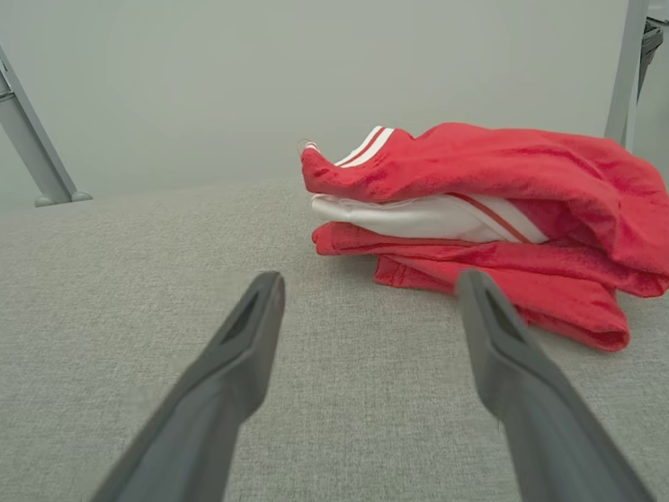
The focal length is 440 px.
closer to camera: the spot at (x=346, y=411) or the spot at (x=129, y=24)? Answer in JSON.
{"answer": "spot at (x=346, y=411)"}
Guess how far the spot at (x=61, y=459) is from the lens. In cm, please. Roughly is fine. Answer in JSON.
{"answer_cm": 22}
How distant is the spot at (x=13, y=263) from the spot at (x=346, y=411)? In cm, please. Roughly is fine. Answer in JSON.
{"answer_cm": 32}
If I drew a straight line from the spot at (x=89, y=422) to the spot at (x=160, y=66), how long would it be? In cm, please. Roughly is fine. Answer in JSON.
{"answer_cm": 59}
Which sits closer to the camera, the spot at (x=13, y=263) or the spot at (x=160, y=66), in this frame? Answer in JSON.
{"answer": "spot at (x=13, y=263)"}
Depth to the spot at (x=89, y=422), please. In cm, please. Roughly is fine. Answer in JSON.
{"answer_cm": 23}
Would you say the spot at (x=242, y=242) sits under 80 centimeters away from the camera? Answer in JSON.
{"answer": true}
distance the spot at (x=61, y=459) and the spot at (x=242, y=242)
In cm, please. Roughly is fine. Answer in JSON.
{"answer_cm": 18}
